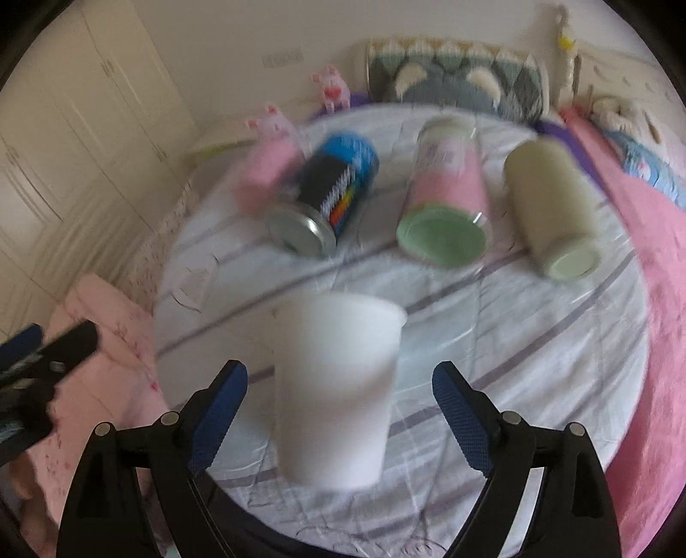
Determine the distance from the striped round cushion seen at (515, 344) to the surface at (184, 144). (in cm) 217.4 cm
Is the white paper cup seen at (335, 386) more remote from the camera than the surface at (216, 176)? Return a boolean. false
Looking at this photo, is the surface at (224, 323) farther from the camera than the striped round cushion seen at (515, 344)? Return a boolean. true
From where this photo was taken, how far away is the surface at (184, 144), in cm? 149.1 cm
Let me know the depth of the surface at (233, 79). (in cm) 111.1 cm
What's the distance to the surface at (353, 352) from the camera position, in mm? 113 mm
